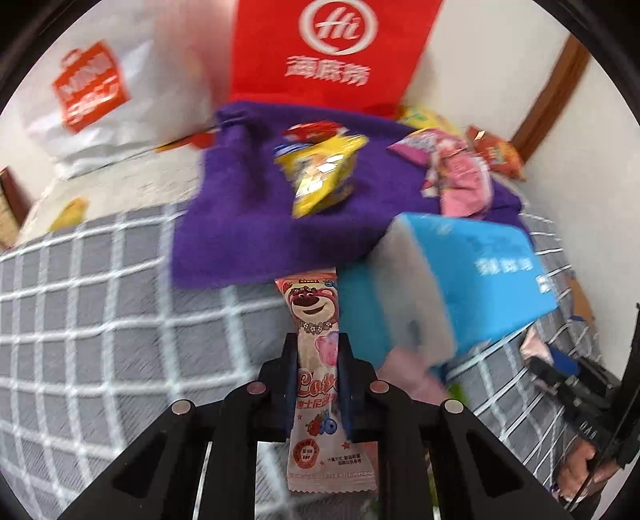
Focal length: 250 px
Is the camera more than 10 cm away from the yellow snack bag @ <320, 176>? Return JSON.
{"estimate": true}
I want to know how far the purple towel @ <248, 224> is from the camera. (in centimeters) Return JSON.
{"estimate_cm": 13.1}
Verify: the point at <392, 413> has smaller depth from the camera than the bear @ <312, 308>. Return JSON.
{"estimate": true}
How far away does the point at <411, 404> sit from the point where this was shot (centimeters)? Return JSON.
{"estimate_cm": 6.8}
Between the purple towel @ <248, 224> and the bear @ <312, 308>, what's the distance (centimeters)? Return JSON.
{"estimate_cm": 5.8}
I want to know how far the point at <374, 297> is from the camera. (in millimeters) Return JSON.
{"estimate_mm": 165}
